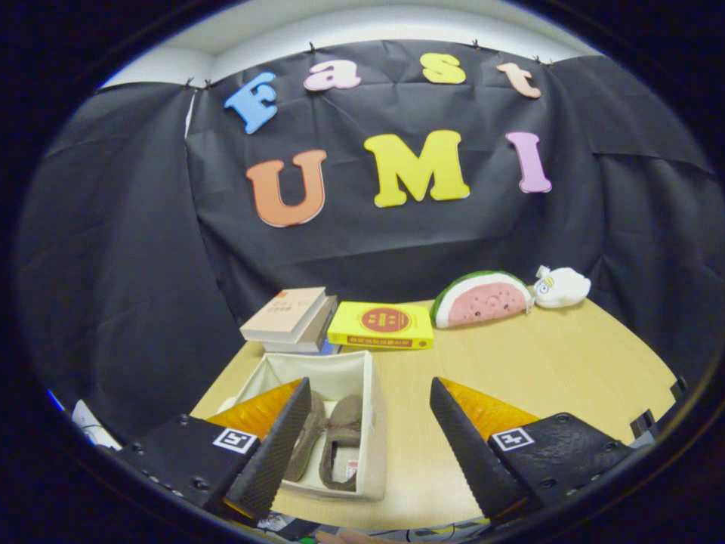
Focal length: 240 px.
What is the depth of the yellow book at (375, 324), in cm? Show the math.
True size ≈ 26.2 cm
Edges: (331, 323), (431, 327)
Size in pixels = √((431 − 331)² + (327 − 323)²) = 100 px
Depth = focal length × true size / size in pixels = 240 × 26.2 / 100 = 62.9 cm
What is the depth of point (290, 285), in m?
0.952
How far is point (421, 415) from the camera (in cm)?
36.4
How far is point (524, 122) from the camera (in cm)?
68.6
